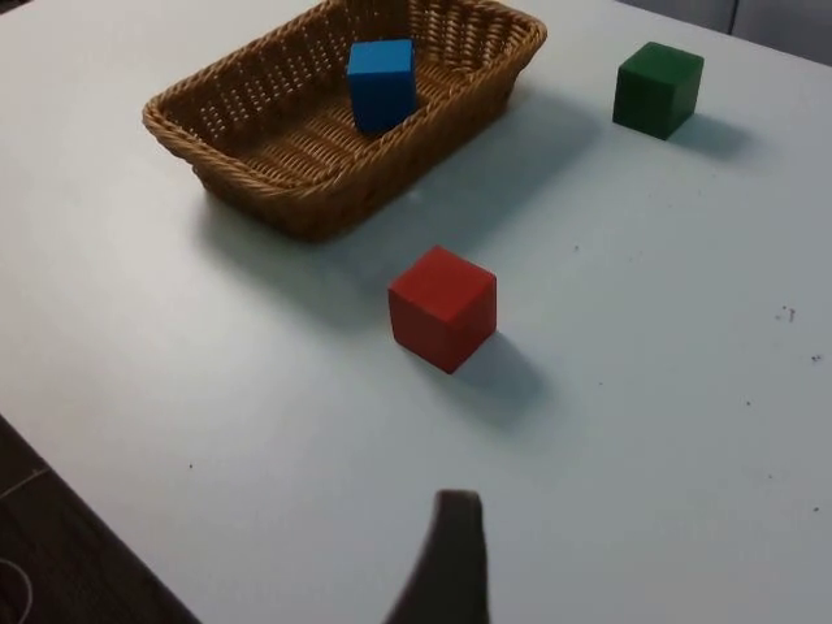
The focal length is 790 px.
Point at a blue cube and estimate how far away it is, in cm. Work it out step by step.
Position in the image: (380, 70)
Edges: (349, 89), (415, 84)
Size in the image = √((415 − 349)² + (89 − 84)²) = 66 px
Actual size ≈ 5.4 cm
Distance from the camera = focal length × actual size / size in the image = 790 × 5.4 / 66 = 64.6 cm
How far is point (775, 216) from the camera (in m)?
0.589
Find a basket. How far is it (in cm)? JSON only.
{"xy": [261, 124], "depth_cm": 69.1}
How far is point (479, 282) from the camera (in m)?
0.496
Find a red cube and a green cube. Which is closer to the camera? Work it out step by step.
Red cube: at (443, 299), depth ≈ 48.7 cm
Green cube: at (657, 91), depth ≈ 63.6 cm
Comparison: 48.7 < 63.6
Closer: red cube
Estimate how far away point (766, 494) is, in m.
0.440
